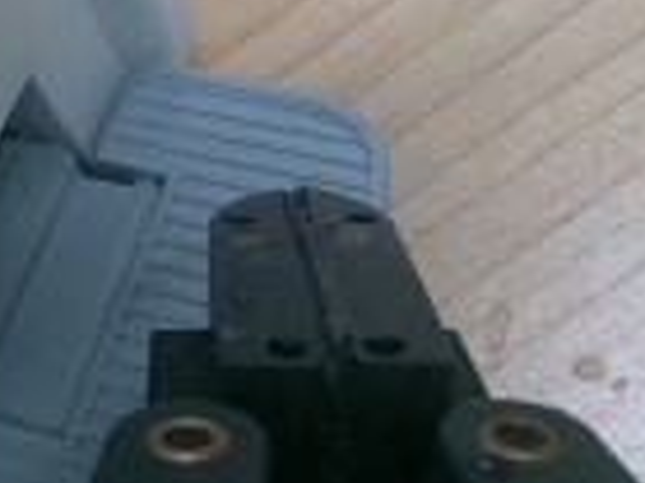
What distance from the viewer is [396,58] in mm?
147

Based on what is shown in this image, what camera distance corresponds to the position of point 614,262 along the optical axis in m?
0.126

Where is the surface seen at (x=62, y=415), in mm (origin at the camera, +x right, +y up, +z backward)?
(-26, -17, -99)

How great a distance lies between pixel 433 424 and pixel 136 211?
5.9cm

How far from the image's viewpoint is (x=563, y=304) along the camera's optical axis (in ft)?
0.409

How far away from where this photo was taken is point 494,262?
0.129 m

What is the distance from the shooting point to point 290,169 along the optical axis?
0.120 meters

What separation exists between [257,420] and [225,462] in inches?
0.40

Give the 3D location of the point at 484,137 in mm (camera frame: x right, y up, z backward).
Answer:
(21, 14, -138)

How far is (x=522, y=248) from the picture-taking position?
129 mm

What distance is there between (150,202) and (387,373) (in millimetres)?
58

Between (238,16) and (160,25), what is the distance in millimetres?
23

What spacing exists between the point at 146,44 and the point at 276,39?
0.024m

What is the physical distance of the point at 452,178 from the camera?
136 millimetres

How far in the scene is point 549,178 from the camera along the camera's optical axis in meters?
0.133

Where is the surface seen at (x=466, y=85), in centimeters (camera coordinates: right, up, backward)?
(1.9, 2.2, -14.3)

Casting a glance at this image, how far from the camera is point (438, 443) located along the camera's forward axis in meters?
0.073
